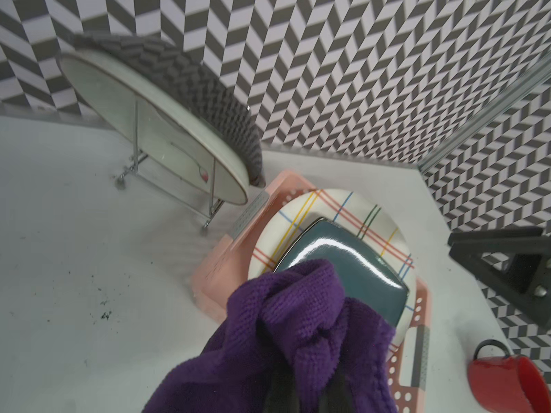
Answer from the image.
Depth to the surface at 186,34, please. ~12.0 inches.
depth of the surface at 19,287 ~9.5 inches.
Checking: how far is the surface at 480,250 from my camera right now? ~7.6 inches.
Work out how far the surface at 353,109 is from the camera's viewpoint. ~19.1 inches.
